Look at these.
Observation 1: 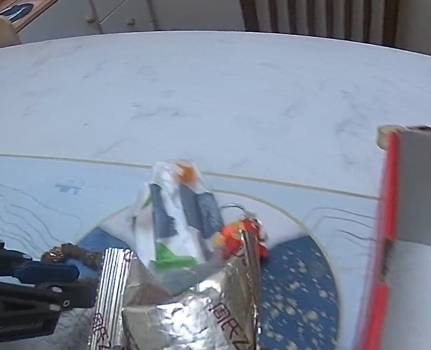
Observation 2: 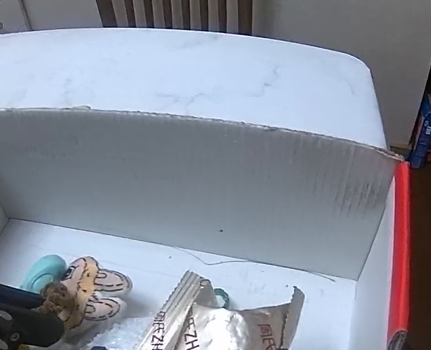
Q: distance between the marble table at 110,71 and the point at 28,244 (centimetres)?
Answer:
25
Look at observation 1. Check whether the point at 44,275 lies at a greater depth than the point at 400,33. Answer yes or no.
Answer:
no
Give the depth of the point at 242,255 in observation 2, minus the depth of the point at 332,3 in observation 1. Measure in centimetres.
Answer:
-83
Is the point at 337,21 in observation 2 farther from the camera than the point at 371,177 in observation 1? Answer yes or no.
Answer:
yes
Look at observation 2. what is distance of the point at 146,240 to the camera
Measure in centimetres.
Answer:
29
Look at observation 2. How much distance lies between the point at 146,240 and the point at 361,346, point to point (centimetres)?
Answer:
16
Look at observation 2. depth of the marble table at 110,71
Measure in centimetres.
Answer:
47
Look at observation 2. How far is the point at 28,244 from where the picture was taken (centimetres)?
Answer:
30
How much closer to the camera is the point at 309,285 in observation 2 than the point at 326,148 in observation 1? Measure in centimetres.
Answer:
15
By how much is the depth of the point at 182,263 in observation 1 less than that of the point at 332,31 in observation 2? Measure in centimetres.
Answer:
87
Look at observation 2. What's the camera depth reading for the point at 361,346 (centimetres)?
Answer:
20
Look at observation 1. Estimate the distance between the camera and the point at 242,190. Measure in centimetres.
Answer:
39
